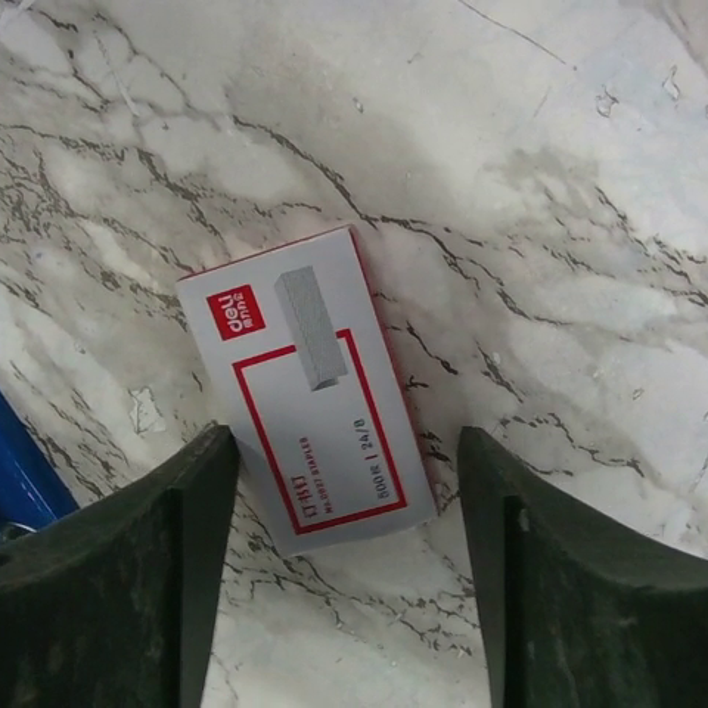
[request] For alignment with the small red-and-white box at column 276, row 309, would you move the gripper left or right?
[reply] left
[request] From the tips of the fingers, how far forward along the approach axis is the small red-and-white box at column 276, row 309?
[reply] 12 mm
